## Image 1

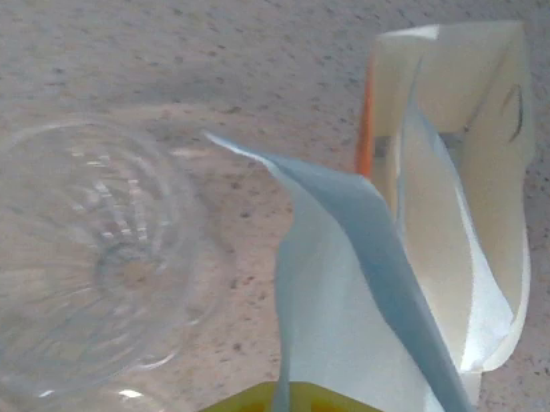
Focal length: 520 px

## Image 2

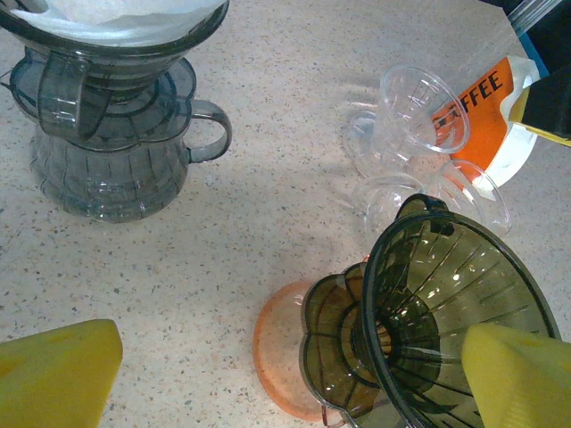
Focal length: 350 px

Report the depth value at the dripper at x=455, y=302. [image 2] around 19.0 centimetres
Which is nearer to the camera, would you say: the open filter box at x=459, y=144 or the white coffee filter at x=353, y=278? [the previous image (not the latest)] the white coffee filter
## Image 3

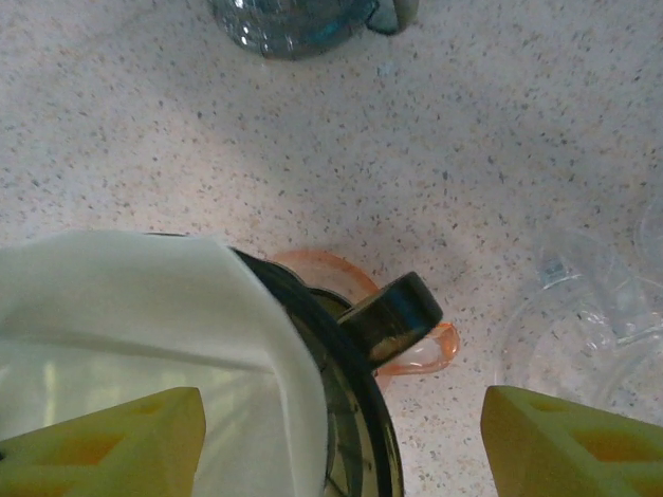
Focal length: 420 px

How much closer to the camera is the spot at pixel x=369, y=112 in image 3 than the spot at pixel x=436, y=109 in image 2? 12.9 centimetres
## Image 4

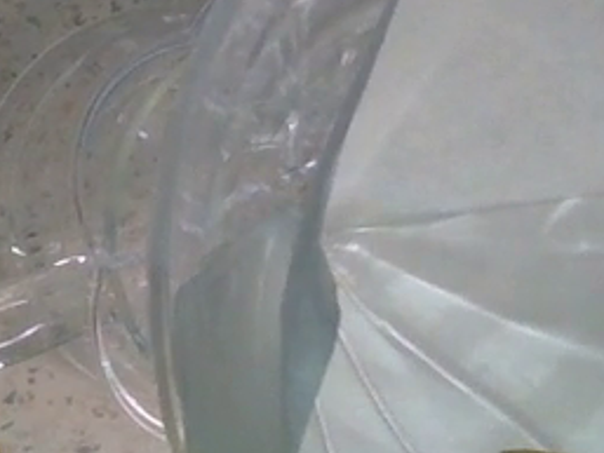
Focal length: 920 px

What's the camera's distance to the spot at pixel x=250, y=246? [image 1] around 27.2 centimetres
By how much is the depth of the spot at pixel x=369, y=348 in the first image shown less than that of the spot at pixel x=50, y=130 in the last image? 12.3 centimetres
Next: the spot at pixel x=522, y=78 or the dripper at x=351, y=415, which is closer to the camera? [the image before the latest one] the dripper at x=351, y=415
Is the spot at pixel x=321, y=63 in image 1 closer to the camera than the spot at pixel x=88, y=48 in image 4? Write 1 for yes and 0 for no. 0
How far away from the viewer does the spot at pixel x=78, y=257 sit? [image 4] around 25.1 centimetres
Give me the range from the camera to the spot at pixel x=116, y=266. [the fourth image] around 25.5 centimetres
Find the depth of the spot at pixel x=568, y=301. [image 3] around 22.6 centimetres
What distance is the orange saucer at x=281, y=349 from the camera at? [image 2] around 27.5 centimetres
